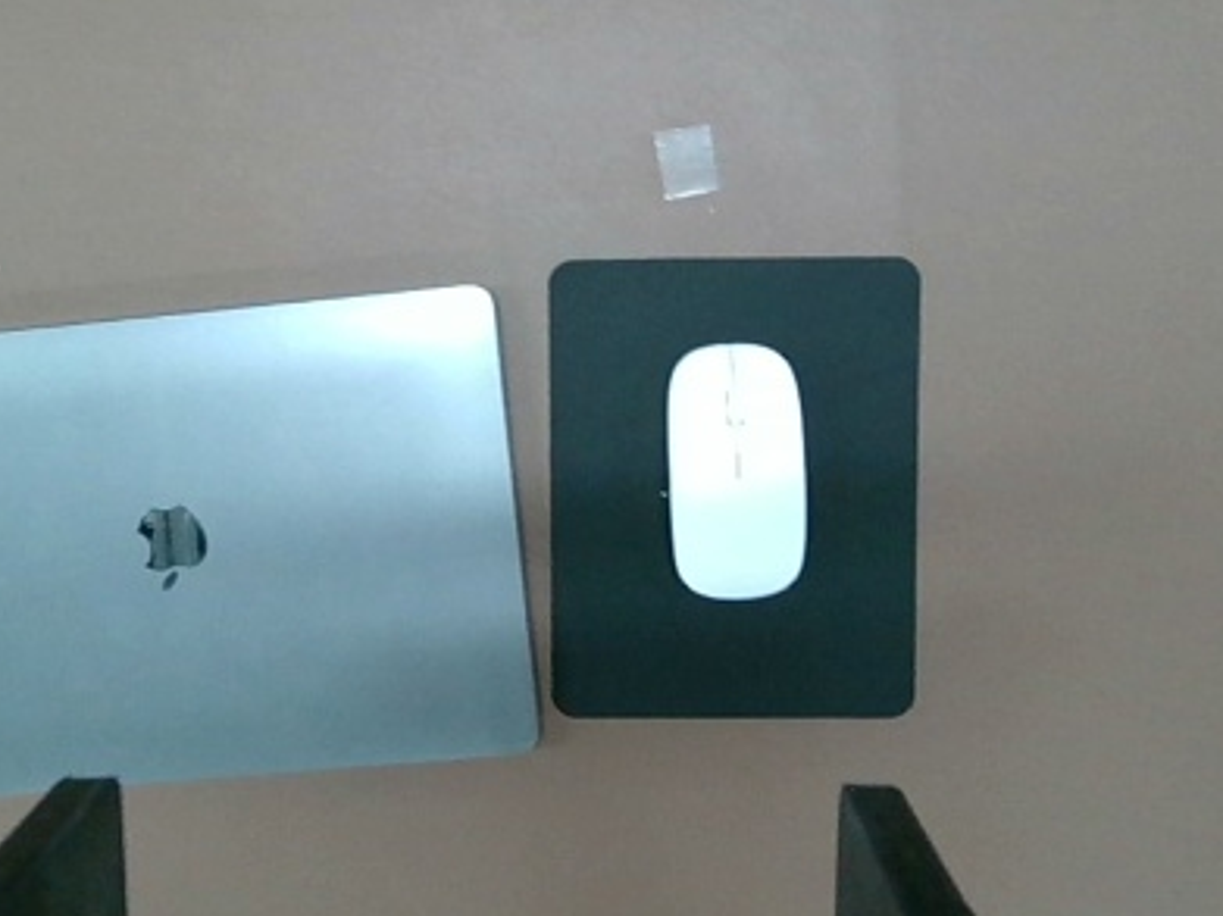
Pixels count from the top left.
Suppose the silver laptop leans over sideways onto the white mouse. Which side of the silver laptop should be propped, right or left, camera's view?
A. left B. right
B. right

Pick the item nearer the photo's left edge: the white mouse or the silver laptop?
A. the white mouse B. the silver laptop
B. the silver laptop

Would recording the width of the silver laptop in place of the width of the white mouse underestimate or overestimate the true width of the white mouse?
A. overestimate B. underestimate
A. overestimate

